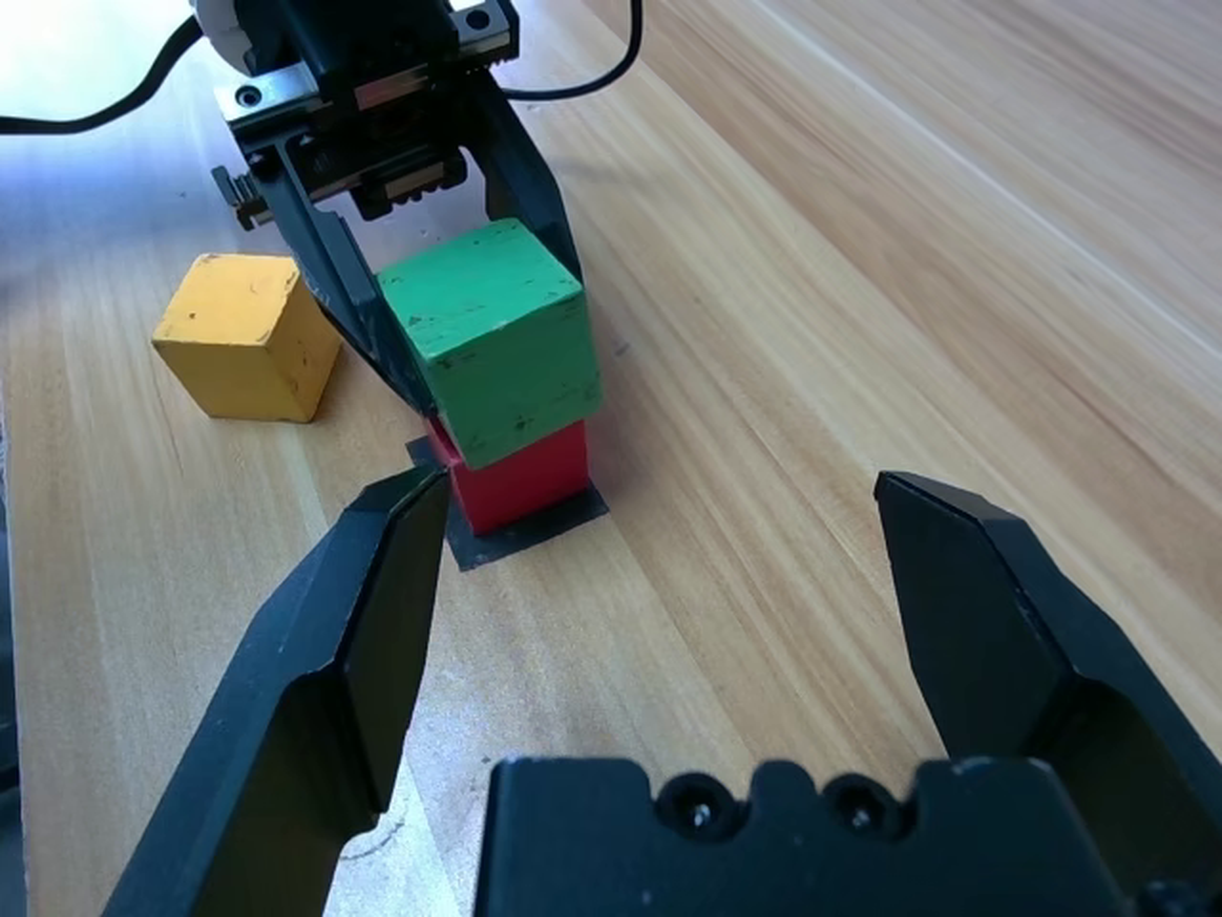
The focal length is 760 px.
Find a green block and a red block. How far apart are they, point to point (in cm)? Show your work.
Green block: at (485, 337), depth ~ 16.8 cm
Red block: at (520, 474), depth ~ 21.9 cm
Difference across the image ~ 3.2 cm
Depth difference = 21.9 - 16.8 = 5.1 cm
Distance = sqrt(difference across the image**2 + depth difference**2) = sqrt(3.2**2 + 5.1**2) = 6.0 cm
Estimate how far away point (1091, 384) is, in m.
0.263
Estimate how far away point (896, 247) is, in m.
0.306
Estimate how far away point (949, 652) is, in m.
0.103
